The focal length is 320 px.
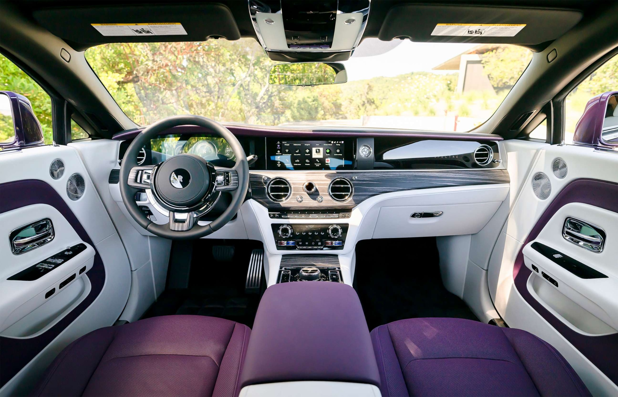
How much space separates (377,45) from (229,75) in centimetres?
204

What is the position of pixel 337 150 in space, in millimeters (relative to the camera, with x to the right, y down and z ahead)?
(170, -289, 1937)

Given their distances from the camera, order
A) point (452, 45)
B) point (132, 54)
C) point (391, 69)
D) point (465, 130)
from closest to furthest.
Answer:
point (452, 45)
point (465, 130)
point (132, 54)
point (391, 69)

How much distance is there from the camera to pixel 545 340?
1.52m

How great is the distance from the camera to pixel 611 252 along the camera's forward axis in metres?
1.26

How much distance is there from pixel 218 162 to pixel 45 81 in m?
0.94

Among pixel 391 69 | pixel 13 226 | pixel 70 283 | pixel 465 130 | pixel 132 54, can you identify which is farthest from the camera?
pixel 391 69

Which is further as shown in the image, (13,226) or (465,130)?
(465,130)

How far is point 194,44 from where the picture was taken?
246 cm

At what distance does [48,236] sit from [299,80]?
58.3 inches

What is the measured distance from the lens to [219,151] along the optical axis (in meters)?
1.92

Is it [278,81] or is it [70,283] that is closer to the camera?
[70,283]

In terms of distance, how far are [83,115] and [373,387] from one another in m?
2.08

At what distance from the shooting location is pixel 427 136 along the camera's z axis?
1.96 m

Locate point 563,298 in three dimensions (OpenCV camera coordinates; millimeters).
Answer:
(1141, 448, 1438)

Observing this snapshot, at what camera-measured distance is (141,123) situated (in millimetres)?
2203

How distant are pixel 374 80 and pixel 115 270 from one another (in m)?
3.39

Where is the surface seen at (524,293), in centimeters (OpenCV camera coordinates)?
(114, 50, 169)

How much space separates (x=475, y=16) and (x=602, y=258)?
3.75 ft

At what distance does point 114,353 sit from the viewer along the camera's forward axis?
1.11 meters

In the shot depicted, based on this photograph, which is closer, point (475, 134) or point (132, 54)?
point (475, 134)

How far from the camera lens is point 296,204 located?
1.91 metres

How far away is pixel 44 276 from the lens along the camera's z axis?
1.30 meters
